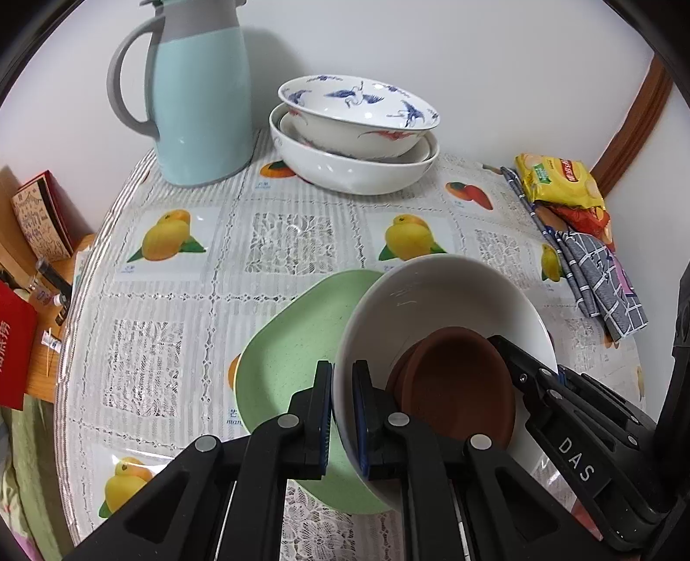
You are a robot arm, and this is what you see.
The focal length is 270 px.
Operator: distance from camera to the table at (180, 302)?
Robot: 19 cm
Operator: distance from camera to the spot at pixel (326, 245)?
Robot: 24 cm
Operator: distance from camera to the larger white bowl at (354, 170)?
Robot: 23 cm
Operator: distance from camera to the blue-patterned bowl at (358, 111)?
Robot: 32 cm
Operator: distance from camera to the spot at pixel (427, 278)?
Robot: 13 cm
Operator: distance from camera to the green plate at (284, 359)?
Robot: 17 cm
